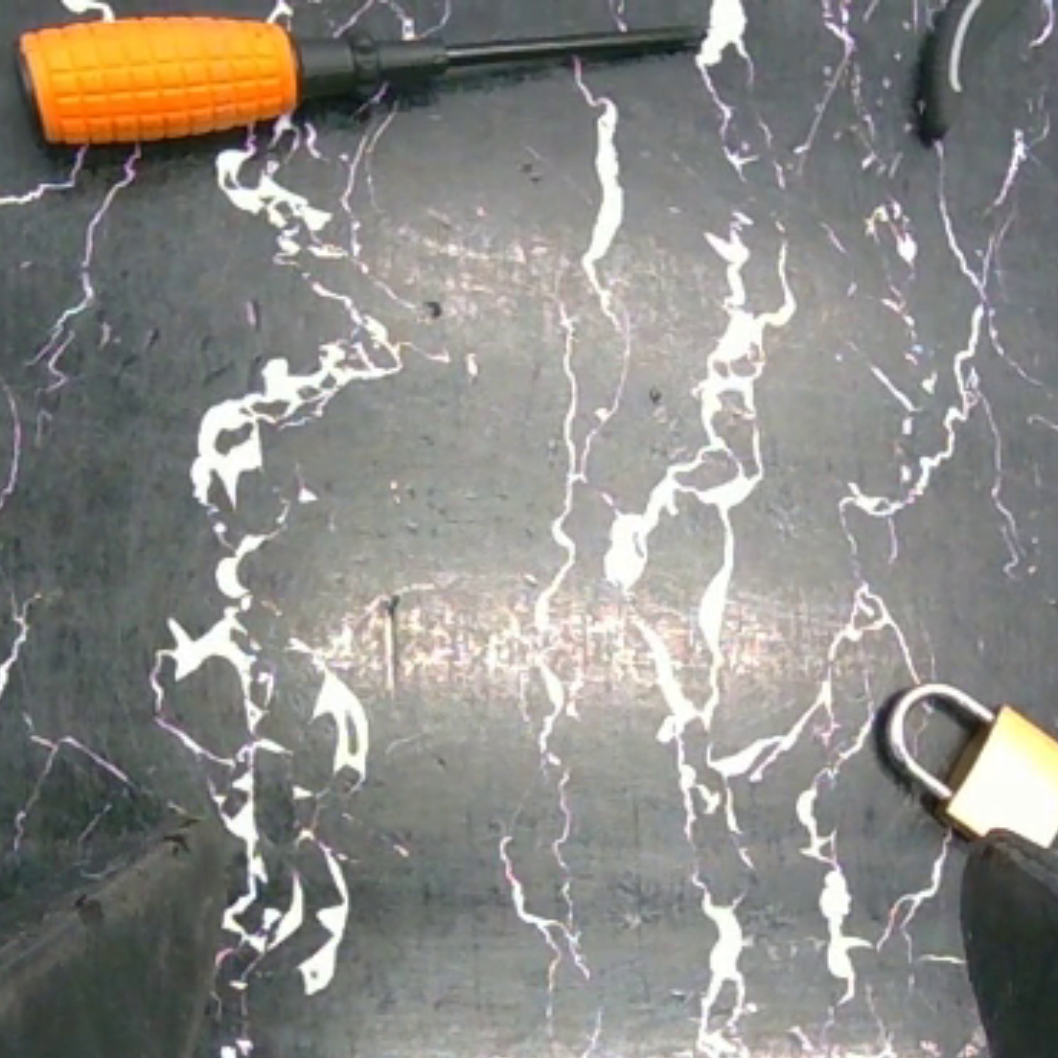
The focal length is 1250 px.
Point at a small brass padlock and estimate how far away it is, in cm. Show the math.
Location: (1007, 792)
Endpoints: (949, 819), (1005, 709)
Size in the image = √((1005 - 949)² + (819 - 709)²) = 123 px
Actual size ≈ 3.5 cm
Depth = focal length × actual size / size in the image = 1250 × 3.5 / 123 = 35.6 cm
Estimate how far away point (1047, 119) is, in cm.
38.9
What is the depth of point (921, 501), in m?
0.36
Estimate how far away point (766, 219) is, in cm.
35.9
